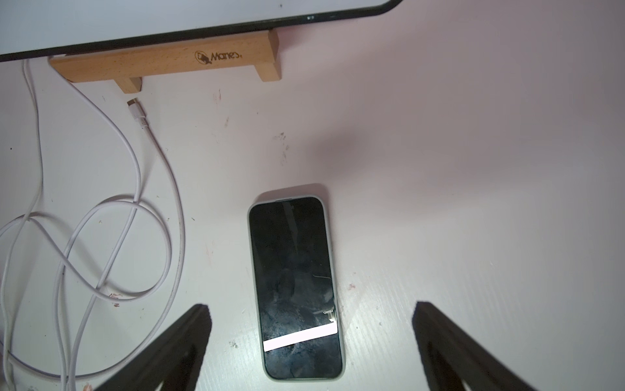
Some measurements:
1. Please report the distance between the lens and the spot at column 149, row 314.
Around 8.9 inches.
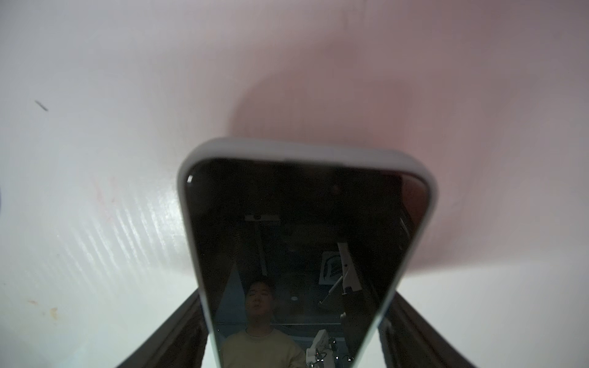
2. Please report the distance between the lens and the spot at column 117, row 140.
Around 2.9 inches.
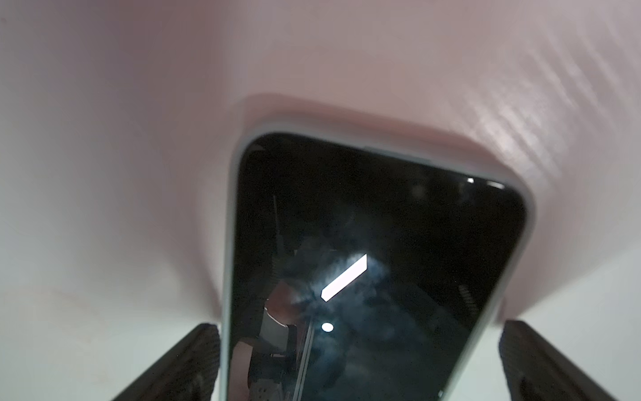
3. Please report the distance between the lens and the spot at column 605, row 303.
Around 3.5 inches.
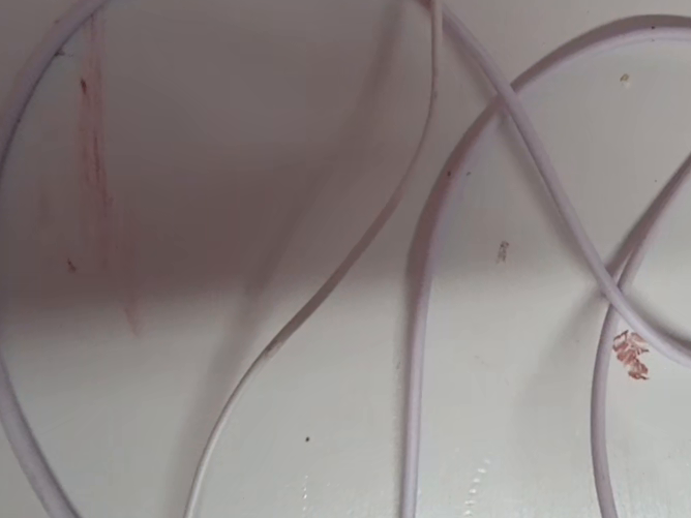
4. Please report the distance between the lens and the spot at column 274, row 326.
Around 7.9 inches.
